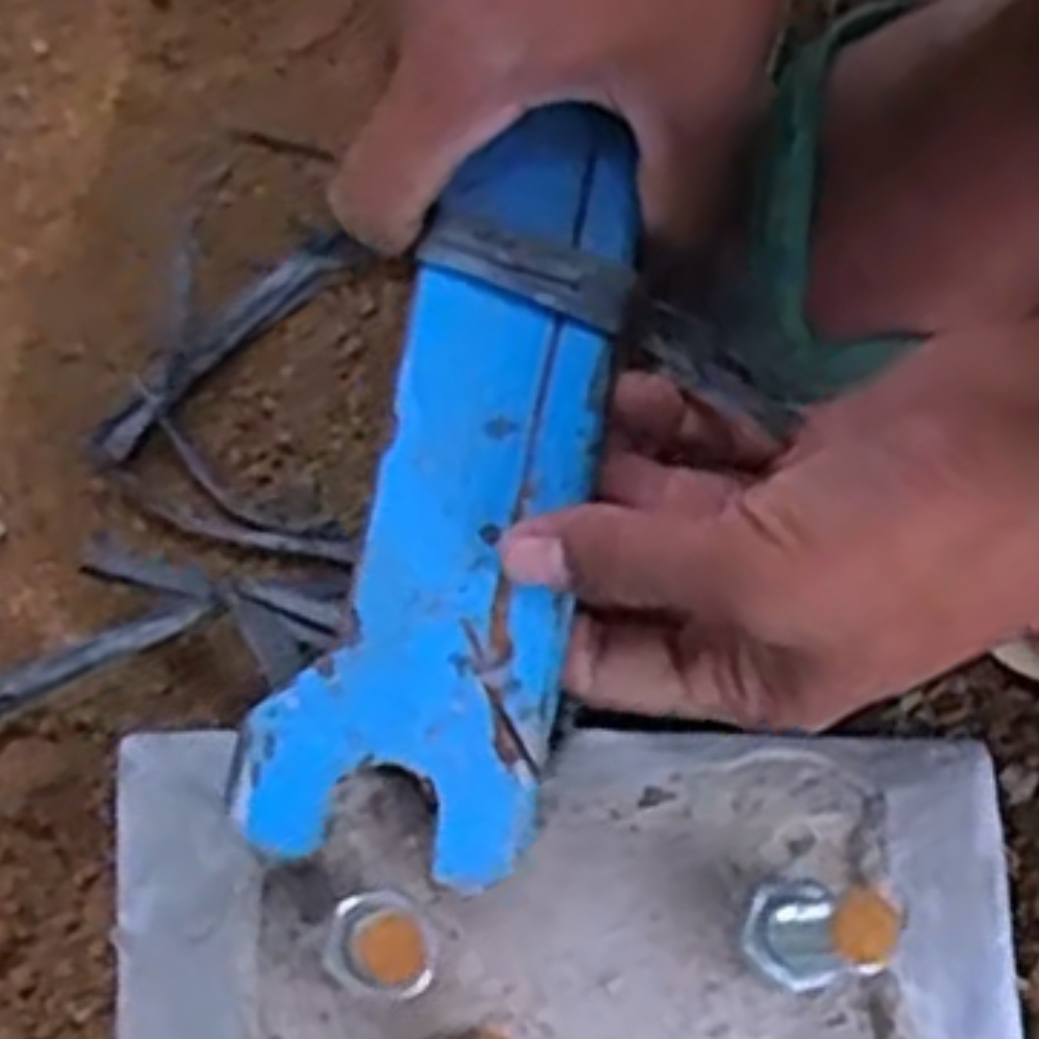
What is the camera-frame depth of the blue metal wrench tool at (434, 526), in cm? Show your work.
Opposite edges: (603, 109), (434, 875)
Real span parallel to the image plane ≈ 18.2 cm
Span in pixels = √((603 − 434)² + (875 − 109)²) = 784 px
Focal length ≈ 1850 px
Distance = focal length × real span / span in pixels = 1850 × 18.2 / 784 = 42.9 cm
